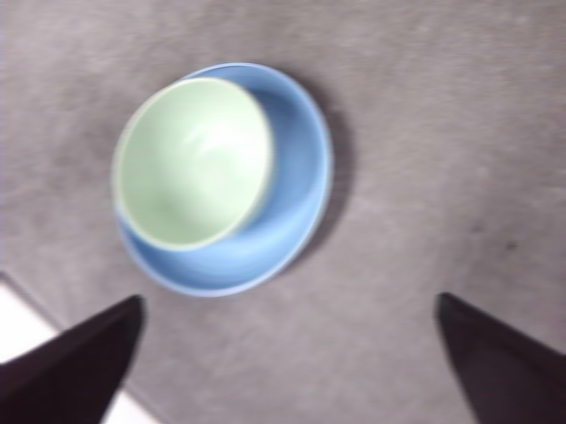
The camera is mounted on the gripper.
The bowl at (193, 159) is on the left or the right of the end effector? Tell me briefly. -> left
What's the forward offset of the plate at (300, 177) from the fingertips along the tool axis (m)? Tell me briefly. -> It's 0.210 meters.
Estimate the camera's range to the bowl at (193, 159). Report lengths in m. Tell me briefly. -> 0.356 meters, roughly.
